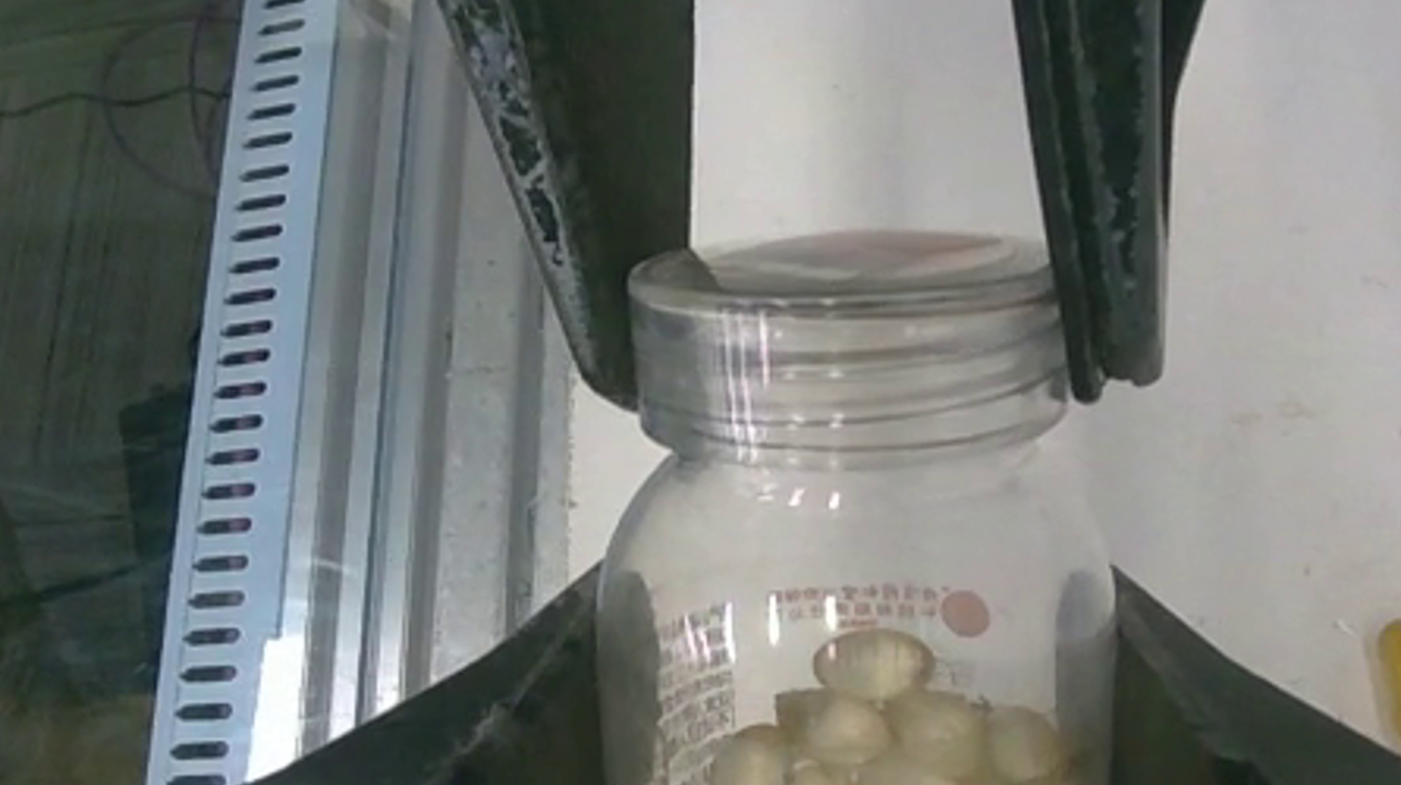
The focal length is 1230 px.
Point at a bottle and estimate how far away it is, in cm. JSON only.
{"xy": [859, 585], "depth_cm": 10.1}
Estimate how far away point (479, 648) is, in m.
0.34
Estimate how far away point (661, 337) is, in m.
0.10
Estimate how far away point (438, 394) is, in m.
0.37
